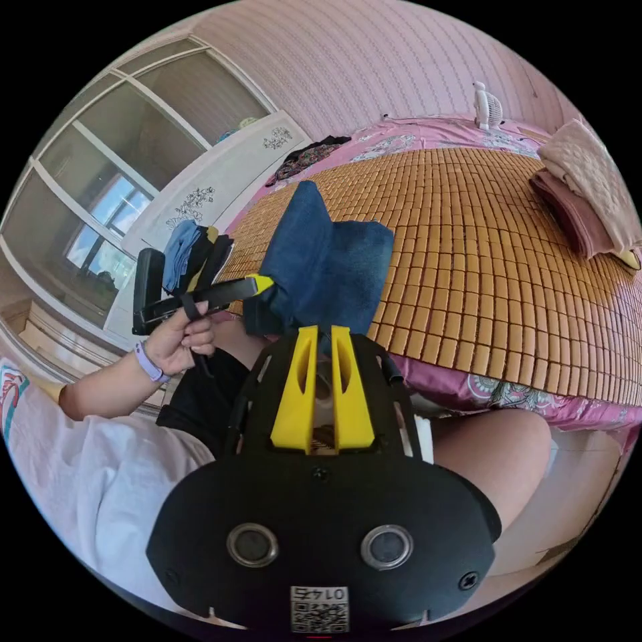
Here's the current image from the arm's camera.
closest between the spot at column 202, row 205 and the spot at column 354, row 432	the spot at column 354, row 432
the spot at column 263, row 186–the spot at column 236, row 174 distance	25cm
the spot at column 184, row 394 z-depth	32cm
which farther the spot at column 481, row 373 vs the spot at column 263, row 186	the spot at column 263, row 186
distance from camera to the spot at column 236, row 174	109cm
the spot at column 293, row 408 depth	7cm
Euclidean the spot at column 354, row 432–the spot at column 202, row 205	156cm
direct distance the spot at column 293, row 408–the spot at column 481, row 373	26cm
